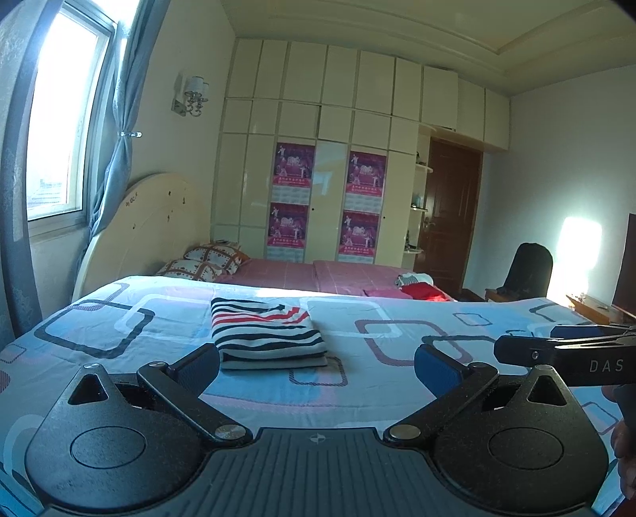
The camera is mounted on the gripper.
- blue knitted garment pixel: Not found
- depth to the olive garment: Not found
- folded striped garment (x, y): (266, 332)
